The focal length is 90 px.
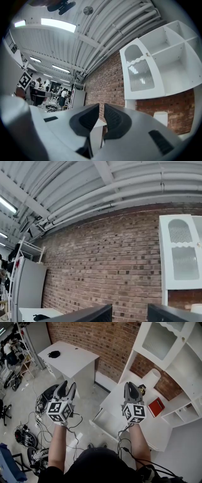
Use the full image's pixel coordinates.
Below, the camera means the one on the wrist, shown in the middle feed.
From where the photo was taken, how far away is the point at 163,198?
1.150 meters

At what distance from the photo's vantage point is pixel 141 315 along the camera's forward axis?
59.9 cm

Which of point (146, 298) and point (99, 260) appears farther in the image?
point (99, 260)

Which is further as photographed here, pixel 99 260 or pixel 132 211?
pixel 132 211

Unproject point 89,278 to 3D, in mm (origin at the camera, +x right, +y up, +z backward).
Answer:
(-181, -513, -1183)

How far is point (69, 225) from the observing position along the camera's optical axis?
2.360m

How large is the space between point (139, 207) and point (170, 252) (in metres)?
1.114

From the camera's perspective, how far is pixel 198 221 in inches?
20.82

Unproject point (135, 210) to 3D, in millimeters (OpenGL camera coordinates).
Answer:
(534, 529, -1377)

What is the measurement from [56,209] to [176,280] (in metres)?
2.968

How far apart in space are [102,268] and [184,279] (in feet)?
3.151

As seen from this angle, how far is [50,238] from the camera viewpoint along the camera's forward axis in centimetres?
269.9

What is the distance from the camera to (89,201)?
187.2 centimetres

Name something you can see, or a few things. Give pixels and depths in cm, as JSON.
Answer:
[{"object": "white hutch", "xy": [200, 253], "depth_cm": 35.6}]

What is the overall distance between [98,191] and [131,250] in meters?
1.050

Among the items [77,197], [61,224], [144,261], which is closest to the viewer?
[144,261]

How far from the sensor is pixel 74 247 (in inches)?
68.08

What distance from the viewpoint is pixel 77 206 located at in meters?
2.052
